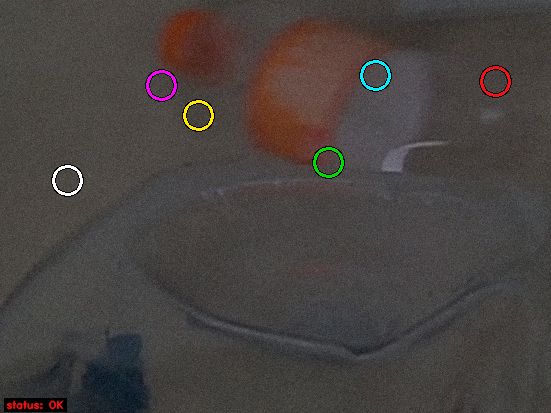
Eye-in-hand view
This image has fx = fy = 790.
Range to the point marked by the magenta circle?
Approx. 15.9 inches
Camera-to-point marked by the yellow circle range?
Approx. 15.2 inches
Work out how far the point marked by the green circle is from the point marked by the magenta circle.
Approx. 6.2 inches
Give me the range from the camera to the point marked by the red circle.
Approx. 11.7 inches
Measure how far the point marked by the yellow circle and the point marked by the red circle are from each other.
Approx. 5.9 inches
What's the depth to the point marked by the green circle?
Approx. 10.8 inches
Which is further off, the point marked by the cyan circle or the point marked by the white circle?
The point marked by the white circle
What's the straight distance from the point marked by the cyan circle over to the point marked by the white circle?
Approx. 8.9 inches
